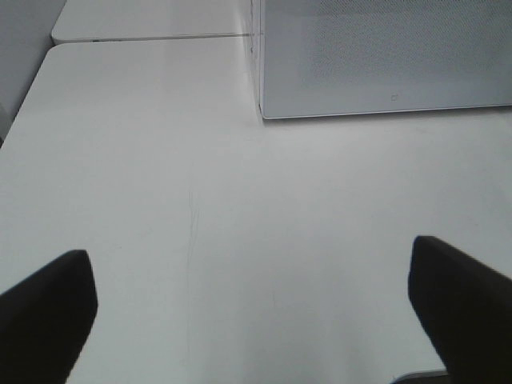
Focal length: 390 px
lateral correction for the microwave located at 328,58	Right
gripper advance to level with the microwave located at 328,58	384 mm
